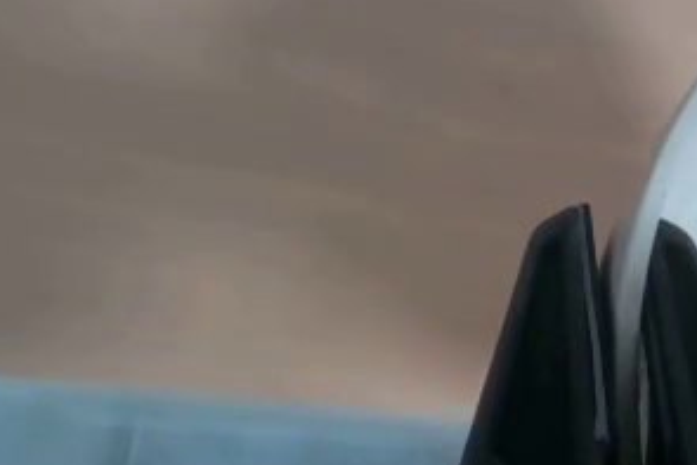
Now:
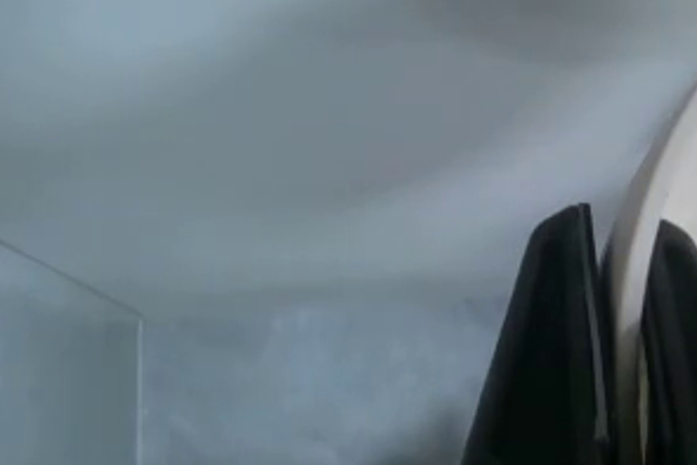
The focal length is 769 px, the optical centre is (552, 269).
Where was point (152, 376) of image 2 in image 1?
[135, 461]
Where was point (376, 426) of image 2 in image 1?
out of view
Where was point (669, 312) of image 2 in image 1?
on the gripper
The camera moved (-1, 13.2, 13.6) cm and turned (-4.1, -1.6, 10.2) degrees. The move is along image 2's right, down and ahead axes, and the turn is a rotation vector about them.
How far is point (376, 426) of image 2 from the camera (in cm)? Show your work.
Same point in image 1: out of view, so can't triangulate
Depth by eye ~ 82.7 cm
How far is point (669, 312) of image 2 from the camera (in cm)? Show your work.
Same point in image 1: it moves with the camera, so can't triangulate
Depth by eye ~ 9.7 cm
